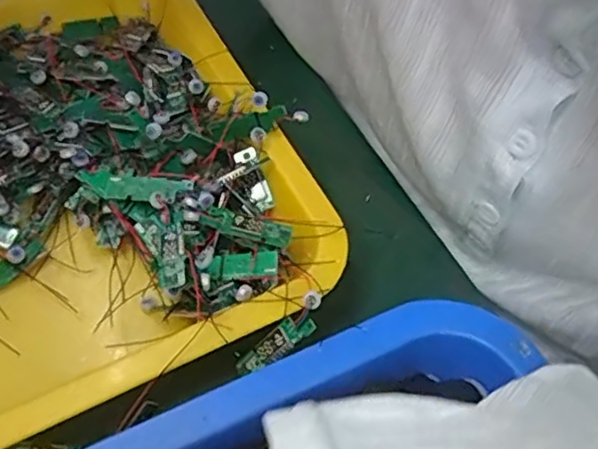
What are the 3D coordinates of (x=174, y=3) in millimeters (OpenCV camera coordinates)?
(-71, -126, 363)

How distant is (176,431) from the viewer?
0.804ft

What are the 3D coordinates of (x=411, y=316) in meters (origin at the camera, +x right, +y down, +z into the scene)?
(0.049, 0.040, 0.278)

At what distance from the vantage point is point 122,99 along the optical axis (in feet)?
1.14

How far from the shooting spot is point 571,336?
29.7 centimetres

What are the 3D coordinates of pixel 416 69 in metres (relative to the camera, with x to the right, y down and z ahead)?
(0.051, -0.067, 0.275)

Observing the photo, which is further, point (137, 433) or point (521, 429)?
point (137, 433)

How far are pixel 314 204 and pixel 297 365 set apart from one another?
3.37 inches

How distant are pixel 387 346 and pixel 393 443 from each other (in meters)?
0.06

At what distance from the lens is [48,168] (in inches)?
12.95

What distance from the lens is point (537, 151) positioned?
0.25 metres

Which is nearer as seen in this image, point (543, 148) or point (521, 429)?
point (521, 429)

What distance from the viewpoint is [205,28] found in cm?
36.3

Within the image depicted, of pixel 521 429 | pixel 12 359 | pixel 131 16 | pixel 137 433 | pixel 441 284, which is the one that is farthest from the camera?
pixel 131 16

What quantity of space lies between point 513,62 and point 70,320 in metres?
0.23

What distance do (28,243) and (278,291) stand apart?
133 mm

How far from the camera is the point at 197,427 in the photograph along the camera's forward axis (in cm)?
24.6

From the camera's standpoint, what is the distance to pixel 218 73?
35.9cm

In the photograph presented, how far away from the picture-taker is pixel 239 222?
0.31 metres

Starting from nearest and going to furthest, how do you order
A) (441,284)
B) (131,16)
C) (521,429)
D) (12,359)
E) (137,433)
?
(521,429) < (137,433) < (12,359) < (441,284) < (131,16)

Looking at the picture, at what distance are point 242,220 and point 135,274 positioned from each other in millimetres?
58

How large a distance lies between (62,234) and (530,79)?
23.1 centimetres

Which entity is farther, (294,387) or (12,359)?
(12,359)
